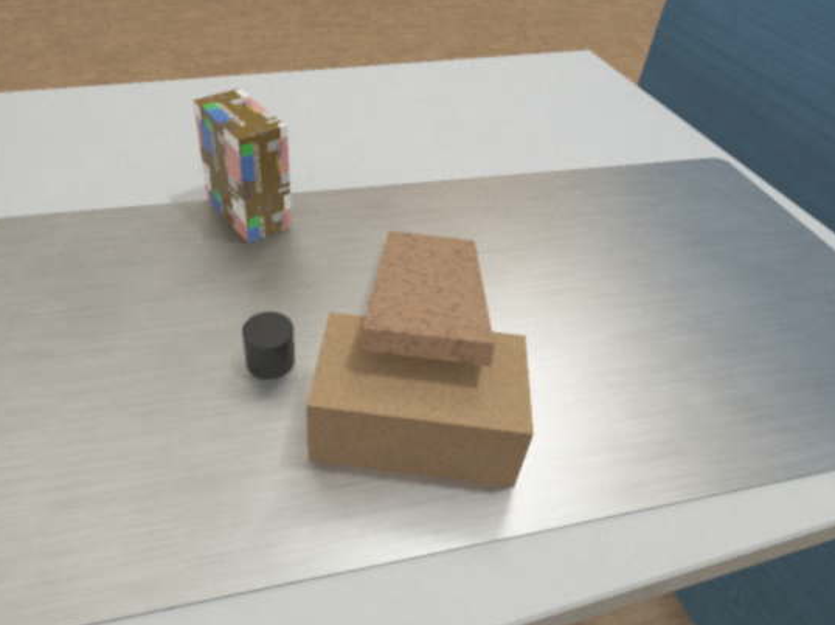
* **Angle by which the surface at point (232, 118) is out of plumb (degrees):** 90
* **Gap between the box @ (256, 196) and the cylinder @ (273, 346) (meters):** 0.109
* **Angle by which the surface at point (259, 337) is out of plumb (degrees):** 89
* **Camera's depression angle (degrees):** 44
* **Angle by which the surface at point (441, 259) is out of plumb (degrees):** 69
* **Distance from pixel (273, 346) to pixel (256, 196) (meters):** 0.146
